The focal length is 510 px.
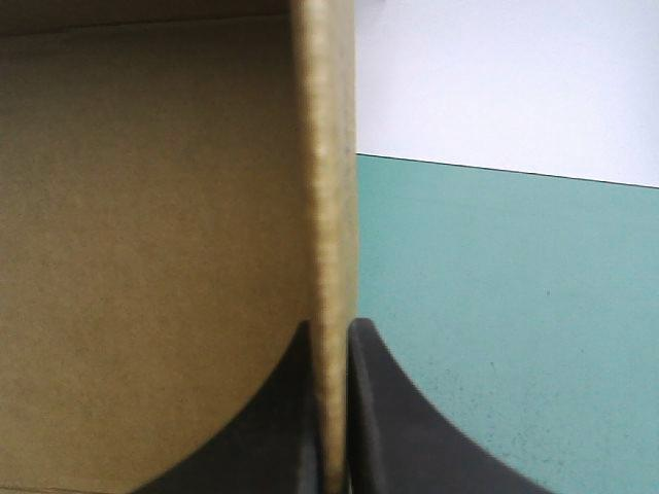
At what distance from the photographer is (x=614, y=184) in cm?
53.3

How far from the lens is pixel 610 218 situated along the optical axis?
50.9cm

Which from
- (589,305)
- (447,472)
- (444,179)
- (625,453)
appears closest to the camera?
(447,472)

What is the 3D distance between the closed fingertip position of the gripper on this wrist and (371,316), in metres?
0.350

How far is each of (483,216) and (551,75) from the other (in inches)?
7.43

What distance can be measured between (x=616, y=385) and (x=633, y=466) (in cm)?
6.1

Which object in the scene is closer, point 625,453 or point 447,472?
point 447,472

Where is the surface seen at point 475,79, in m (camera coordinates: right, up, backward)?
(0.168, 0.165, -0.587)

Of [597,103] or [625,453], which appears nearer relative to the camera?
[625,453]

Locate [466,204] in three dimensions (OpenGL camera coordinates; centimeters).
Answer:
(14.5, 2.0, -53.3)

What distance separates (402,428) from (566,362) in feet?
1.348

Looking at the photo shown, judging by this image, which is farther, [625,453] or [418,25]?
[418,25]

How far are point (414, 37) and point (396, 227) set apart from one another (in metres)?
0.234

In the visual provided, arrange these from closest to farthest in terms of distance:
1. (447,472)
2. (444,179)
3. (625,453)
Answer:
(447,472) → (625,453) → (444,179)

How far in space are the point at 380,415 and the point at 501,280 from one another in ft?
1.406

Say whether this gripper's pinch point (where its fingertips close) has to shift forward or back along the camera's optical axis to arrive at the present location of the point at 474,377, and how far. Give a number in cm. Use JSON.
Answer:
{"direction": "forward", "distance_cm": 30.6}

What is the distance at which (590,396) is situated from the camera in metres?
0.413

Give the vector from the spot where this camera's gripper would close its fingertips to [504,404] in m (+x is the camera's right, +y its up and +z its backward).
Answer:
(0.140, -0.115, -0.292)

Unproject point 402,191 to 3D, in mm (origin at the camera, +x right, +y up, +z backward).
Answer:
(79, 34, -548)

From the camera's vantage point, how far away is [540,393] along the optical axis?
1.367ft

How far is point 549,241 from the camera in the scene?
49.9cm

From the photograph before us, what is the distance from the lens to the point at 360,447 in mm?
70

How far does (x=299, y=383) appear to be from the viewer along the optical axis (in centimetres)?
8.9

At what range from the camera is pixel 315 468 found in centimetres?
6.5

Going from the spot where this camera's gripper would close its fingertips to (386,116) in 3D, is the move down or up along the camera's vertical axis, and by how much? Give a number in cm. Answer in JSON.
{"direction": "up", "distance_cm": 15.8}

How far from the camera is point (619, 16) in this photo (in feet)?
1.807

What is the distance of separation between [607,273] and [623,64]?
0.243m
